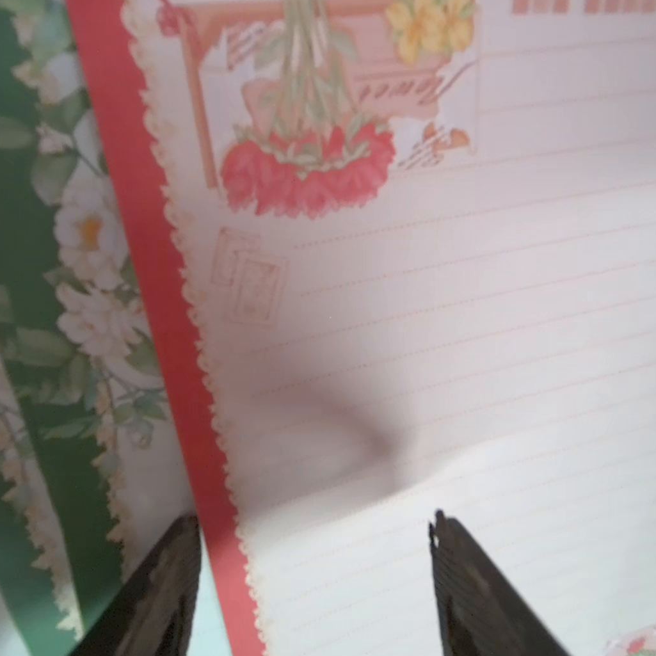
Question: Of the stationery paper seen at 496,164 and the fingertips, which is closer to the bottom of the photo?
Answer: The fingertips

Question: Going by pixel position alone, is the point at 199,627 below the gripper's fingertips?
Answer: Yes

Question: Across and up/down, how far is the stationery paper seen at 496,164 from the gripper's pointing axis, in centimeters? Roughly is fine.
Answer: Right 4 cm, up 7 cm

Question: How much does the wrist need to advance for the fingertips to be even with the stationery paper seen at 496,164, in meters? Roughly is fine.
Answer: 0.03 m

